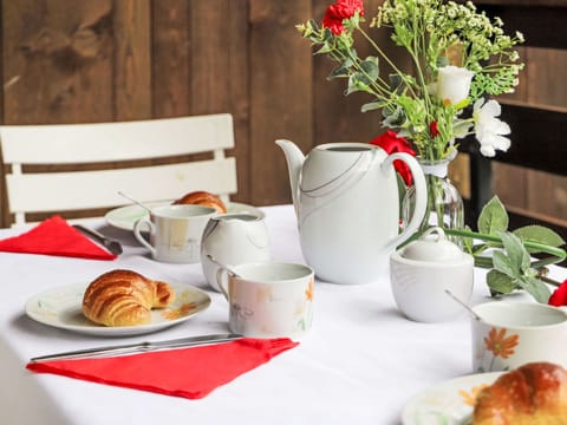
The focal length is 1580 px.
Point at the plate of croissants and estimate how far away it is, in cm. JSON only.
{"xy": [117, 305], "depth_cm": 163.6}
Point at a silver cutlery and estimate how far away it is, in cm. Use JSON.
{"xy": [138, 347], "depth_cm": 158.2}
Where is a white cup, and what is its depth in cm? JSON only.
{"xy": [268, 299], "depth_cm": 161.2}
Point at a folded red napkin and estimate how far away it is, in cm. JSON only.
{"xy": [173, 366], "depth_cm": 153.1}
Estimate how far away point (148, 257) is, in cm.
199.8
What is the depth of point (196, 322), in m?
1.690
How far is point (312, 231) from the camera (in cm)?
182.0
